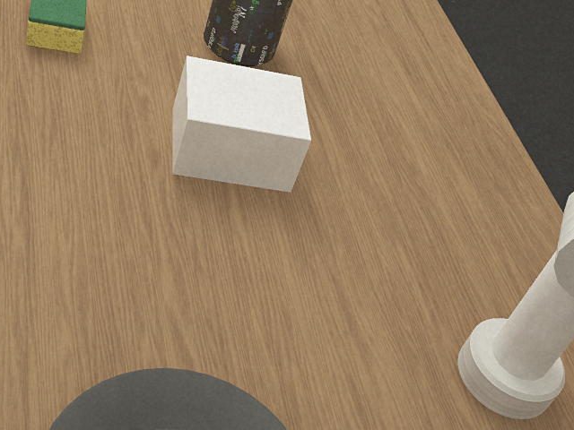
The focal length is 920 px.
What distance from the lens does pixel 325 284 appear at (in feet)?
2.837

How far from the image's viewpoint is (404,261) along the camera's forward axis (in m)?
0.920

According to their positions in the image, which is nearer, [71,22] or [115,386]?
[115,386]

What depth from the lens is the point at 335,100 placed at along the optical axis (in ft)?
3.570

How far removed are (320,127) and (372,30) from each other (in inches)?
10.05

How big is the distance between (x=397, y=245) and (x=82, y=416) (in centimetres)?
38.8

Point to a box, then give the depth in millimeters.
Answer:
(239, 125), 880 millimeters

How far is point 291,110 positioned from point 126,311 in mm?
275

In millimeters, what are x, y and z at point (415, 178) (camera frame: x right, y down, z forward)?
(143, -40, 1024)

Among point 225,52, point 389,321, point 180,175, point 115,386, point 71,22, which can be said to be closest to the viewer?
point 115,386

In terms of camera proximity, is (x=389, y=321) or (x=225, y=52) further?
(x=225, y=52)

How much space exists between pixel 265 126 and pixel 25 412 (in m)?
0.358

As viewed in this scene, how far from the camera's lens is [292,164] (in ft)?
3.010

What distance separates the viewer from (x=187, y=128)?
0.874m

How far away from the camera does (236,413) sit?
0.714 m

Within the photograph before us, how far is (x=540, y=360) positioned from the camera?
783mm

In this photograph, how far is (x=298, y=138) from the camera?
2.934 feet

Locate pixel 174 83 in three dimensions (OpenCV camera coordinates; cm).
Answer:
(-12.5, -14.6, 102.1)
